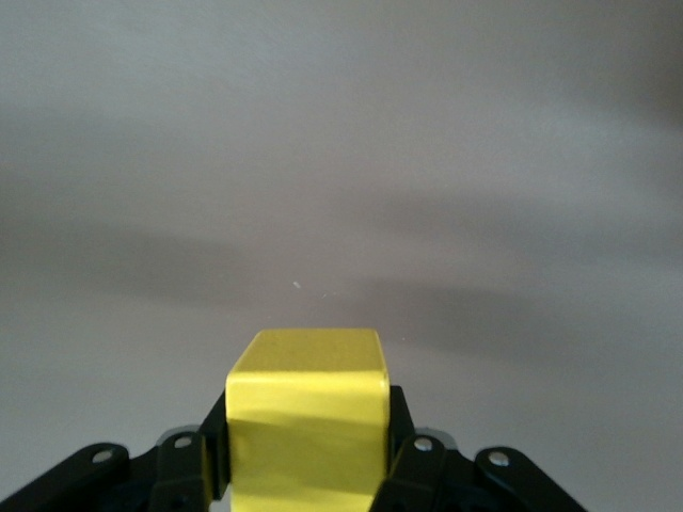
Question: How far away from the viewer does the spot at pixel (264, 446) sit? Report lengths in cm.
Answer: 12.9 centimetres

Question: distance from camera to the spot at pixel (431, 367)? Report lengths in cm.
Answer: 35.2 centimetres

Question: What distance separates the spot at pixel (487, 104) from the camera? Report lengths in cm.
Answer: 28.5 centimetres

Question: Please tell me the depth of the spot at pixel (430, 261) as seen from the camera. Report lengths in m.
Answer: 0.323 metres

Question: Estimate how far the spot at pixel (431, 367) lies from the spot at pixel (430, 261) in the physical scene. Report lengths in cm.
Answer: 9.5 centimetres

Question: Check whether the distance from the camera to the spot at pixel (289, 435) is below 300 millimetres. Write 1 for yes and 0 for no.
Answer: 1

